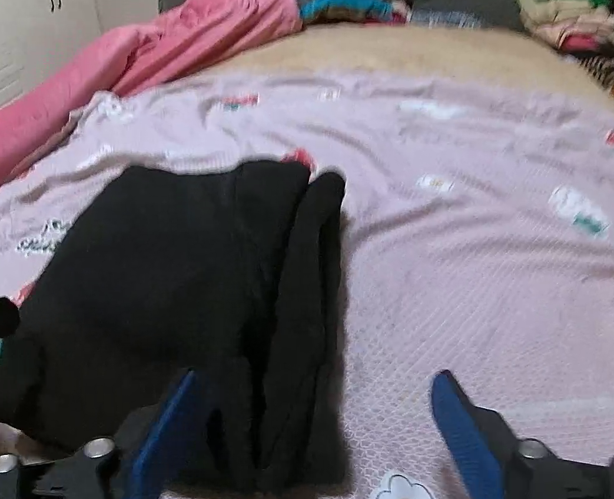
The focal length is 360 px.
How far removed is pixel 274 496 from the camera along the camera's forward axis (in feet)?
0.429

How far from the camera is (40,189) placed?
14.96 inches

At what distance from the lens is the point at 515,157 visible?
33.3 centimetres

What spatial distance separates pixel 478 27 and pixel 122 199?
67.39 inches

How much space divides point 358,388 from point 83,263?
0.568 feet

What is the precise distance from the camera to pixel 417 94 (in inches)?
18.96

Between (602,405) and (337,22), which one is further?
(337,22)

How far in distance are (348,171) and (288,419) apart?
0.250m

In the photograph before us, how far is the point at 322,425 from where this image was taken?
13.9 centimetres

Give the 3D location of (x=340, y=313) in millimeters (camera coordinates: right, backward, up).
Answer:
(20, -211, -38)

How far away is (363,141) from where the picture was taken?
371 mm

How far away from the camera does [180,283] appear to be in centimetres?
16.7

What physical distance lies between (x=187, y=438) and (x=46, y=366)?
0.363 ft

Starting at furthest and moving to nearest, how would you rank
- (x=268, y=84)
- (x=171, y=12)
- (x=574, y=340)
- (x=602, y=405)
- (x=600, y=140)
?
(x=171, y=12), (x=268, y=84), (x=600, y=140), (x=574, y=340), (x=602, y=405)

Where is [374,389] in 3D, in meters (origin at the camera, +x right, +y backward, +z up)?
(0.034, -0.170, -0.070)

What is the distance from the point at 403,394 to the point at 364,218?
0.143 meters

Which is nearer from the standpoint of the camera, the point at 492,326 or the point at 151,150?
the point at 492,326

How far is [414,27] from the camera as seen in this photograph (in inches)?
47.35

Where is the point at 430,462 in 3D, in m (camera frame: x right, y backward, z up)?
(0.055, -0.135, -0.094)

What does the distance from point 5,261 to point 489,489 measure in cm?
46.7

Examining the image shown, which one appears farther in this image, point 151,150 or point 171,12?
point 171,12

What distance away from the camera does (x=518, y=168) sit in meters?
0.318

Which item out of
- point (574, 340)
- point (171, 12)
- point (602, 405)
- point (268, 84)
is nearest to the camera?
point (602, 405)
